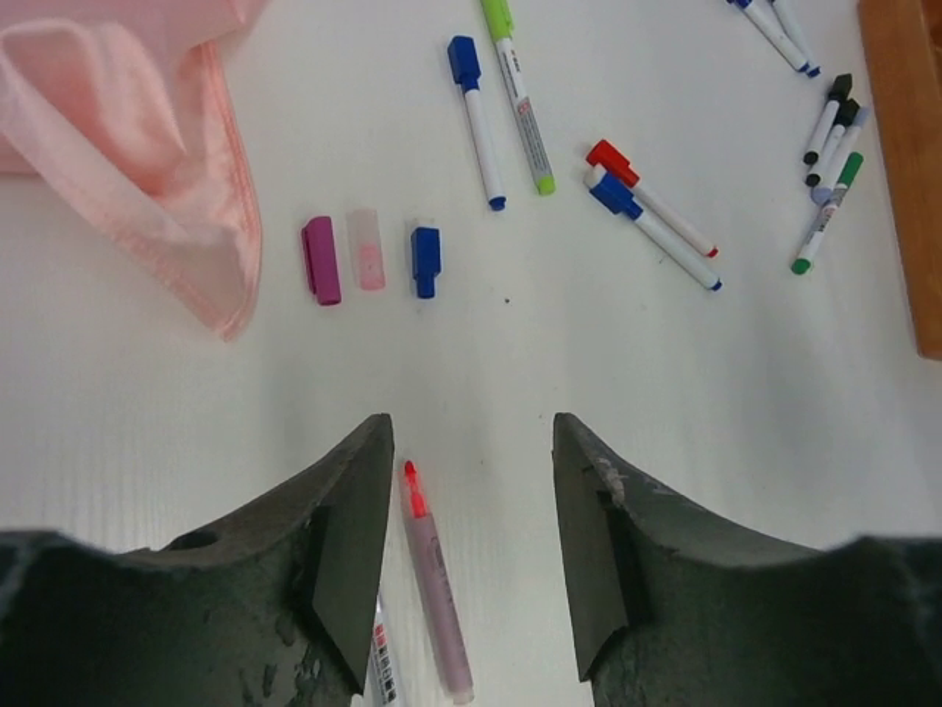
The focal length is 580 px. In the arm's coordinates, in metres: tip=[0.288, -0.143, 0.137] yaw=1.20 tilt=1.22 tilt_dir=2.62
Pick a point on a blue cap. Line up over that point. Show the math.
Blue cap: pixel (462, 58)
Going straight down, the gripper lands at: (370, 473)
Offset right in the picture ≈ 0.037 m
Offset up in the picture ≈ 0.232 m
Picture right, in the arm's axes = (cos(yaw), sin(yaw)) = (cos(1.20), sin(1.20)) = (0.362, 0.932)
Picture up, in the arm's axes = (-sin(yaw), cos(yaw)) = (-0.932, 0.362)
Move = offset right * picture right + offset up * picture up = 0.037 * (0.362, 0.932) + 0.232 * (-0.932, 0.362) = (-0.203, 0.118) m
New position = tip + move = (0.288, -0.143) + (-0.203, 0.118) = (0.085, -0.025) m
Length of the move = sqrt((-0.203)^2 + 0.118^2) = 0.235 m
Already lined up (within 0.02 m)? 0.235 >= 0.02, so no
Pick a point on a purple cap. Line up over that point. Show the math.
Purple cap: pixel (318, 231)
Going straight down, the gripper lands at: (370, 473)
Offset right in the picture ≈ -0.033 m
Offset up in the picture ≈ 0.110 m
Picture right, in the arm's axes = (cos(yaw), sin(yaw)) = (cos(1.20), sin(1.20)) = (0.362, 0.932)
Picture up, in the arm's axes = (-sin(yaw), cos(yaw)) = (-0.932, 0.362)
Move = offset right * picture right + offset up * picture up = -0.033 * (0.362, 0.932) + 0.110 * (-0.932, 0.362) = (-0.114, 0.009) m
New position = tip + move = (0.288, -0.143) + (-0.114, 0.009) = (0.174, -0.134) m
Length of the move = sqrt((-0.114)^2 + 0.009^2) = 0.114 m
Already lined up (within 0.02 m)? 0.114 >= 0.02, so no
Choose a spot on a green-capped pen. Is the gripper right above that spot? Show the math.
Green-capped pen: pixel (535, 148)
Going straight down, the gripper lands at: (370, 473)
Offset right in the picture ≈ 0.083 m
Offset up in the picture ≈ 0.187 m
Picture right, in the arm's axes = (cos(yaw), sin(yaw)) = (cos(1.20), sin(1.20)) = (0.362, 0.932)
Picture up, in the arm's axes = (-sin(yaw), cos(yaw)) = (-0.932, 0.362)
Move = offset right * picture right + offset up * picture up = 0.083 * (0.362, 0.932) + 0.187 * (-0.932, 0.362) = (-0.144, 0.145) m
New position = tip + move = (0.288, -0.143) + (-0.144, 0.145) = (0.144, 0.002) m
Length of the move = sqrt((-0.144)^2 + 0.145^2) = 0.204 m
Lined up (within 0.02 m)? 0.204 >= 0.02, so no
